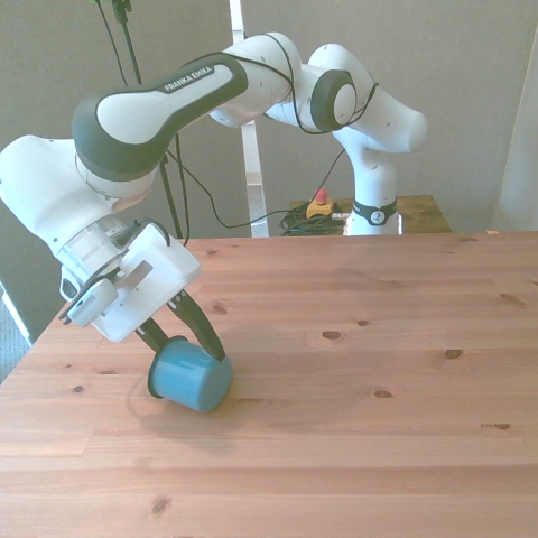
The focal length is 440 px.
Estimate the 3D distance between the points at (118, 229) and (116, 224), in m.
0.007
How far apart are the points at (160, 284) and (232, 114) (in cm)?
29.5
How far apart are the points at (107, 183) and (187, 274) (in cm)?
14.6
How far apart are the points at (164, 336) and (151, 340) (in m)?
0.019
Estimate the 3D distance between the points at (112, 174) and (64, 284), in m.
0.163
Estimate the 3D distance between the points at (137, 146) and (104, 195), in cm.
11.1
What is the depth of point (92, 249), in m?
0.497
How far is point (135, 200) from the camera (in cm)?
57.7
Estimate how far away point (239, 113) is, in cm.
66.3
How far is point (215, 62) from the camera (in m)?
0.577
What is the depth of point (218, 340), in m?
0.546
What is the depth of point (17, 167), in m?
0.480
